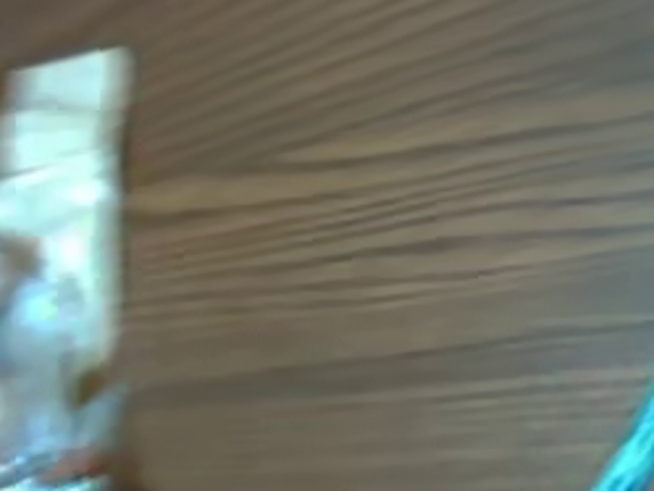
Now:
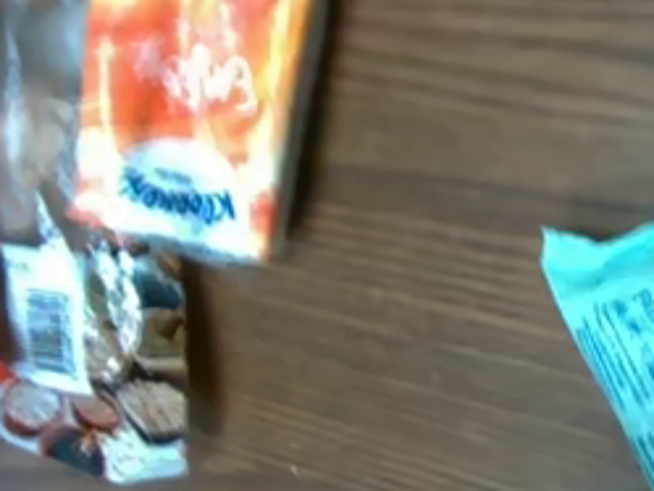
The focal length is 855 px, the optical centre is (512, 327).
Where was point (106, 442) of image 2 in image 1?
out of view
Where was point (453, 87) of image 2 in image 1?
[292, 296]
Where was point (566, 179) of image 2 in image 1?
[383, 337]
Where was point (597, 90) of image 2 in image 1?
[388, 271]
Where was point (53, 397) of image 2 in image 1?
out of view
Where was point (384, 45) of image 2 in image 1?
[239, 280]
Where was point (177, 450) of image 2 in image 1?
out of view
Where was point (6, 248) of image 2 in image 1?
out of view
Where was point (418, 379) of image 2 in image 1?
out of view
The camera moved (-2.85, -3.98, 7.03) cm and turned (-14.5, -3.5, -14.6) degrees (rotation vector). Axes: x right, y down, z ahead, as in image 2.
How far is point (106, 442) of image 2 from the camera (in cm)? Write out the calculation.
Same point in image 1: out of view, so can't triangulate
Depth by eye ≈ 24.0 cm
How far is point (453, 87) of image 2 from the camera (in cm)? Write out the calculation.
Same point in image 1: (292, 296)
Lens distortion: small
Corrected for the turn = (292, 296) rotated by (14.5, 3.5, 14.6) degrees = (381, 26)
Disparity in x = 381 - 453 = -72 px
Pixels from centre = 381 - 512 = -131 px
Depth = (focal length * move right - pixels from centre * move ahead) / disparity = (855 * (-2.85) - (-131) * 7.03) / (-72) = (-2436.75 - (-920.93)) / (-72) = -1515.82 / (-72) = 21.1 cm
